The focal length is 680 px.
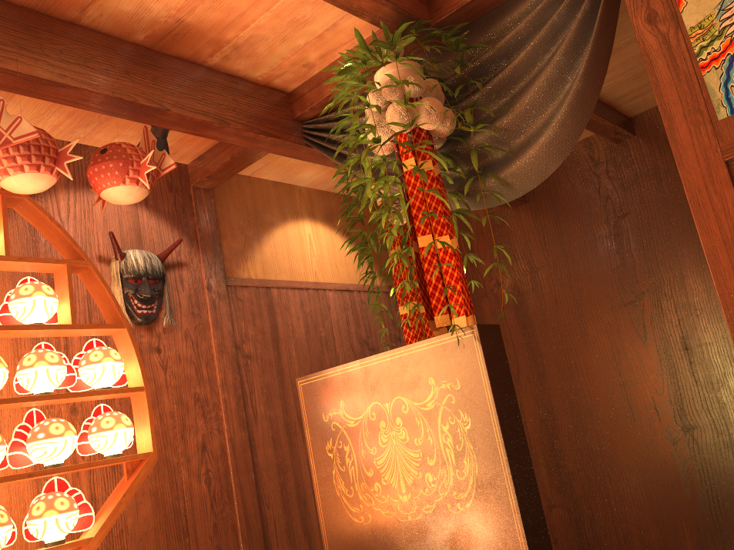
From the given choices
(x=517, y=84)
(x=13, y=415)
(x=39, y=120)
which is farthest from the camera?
(x=39, y=120)

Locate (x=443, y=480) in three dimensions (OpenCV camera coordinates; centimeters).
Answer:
(24, 65, 213)

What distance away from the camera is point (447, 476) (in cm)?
212

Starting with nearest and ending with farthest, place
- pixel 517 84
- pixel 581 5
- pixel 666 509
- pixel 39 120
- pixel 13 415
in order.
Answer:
1. pixel 581 5
2. pixel 517 84
3. pixel 13 415
4. pixel 39 120
5. pixel 666 509

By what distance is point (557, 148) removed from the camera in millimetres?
2246

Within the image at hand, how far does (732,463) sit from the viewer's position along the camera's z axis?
3.56 meters

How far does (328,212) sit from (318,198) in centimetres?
11

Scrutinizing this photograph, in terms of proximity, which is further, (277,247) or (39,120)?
(277,247)

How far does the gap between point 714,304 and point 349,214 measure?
2.08 metres

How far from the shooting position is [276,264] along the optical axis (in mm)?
3828

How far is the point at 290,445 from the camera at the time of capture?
3531mm

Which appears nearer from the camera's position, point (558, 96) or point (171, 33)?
point (558, 96)

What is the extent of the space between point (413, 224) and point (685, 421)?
2.33m

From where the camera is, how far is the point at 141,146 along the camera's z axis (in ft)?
8.15

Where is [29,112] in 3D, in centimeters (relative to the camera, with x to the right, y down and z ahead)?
(-137, -66, 289)

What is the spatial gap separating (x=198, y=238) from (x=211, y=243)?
2.9 inches

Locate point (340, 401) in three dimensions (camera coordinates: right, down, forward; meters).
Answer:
(-0.09, 0.44, 2.41)

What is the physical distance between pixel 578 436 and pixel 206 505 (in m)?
2.30

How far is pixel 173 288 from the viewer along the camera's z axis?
3.32m

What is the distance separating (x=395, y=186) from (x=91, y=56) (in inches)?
45.5

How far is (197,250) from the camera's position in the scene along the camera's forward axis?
11.4ft

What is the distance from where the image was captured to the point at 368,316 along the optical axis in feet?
14.0

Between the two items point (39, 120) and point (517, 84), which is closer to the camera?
point (517, 84)
